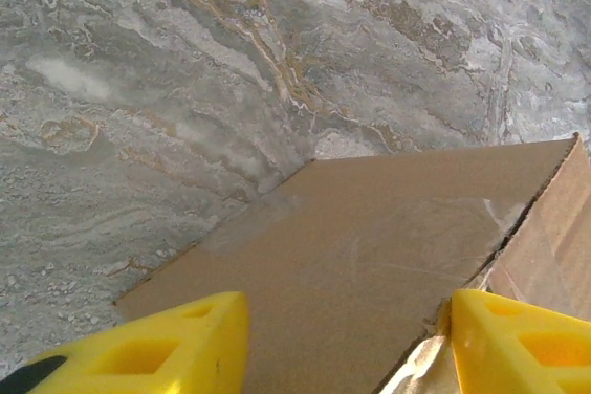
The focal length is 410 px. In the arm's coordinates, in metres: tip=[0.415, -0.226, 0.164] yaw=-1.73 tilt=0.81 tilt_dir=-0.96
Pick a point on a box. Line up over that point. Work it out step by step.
Box: at (348, 261)
Going straight down, the gripper lands at: (175, 245)
Gap right in the picture ≈ 0.020 m
Gap up in the picture ≈ 0.006 m (measured parallel to the ground, though from here the point appears below the landing spot)
Picture right, in the arm's axes = (cos(yaw), sin(yaw)) = (cos(-1.73), sin(-1.73)) = (-0.159, -0.987)
Picture up, in the arm's axes = (-sin(yaw), cos(yaw)) = (0.987, -0.159)
Move = gap right × picture right + gap up × picture up = 0.020 × (-0.159, -0.987) + 0.006 × (0.987, -0.159) = (0.003, -0.021) m
Target = tip + move = (0.415, -0.226) + (0.003, -0.021) = (0.418, -0.247) m
Length of the move = √(0.003² + (-0.021)²) = 0.021 m
Lined up before moving (within 0.02 m)? 0.021 ≥ 0.02, so no
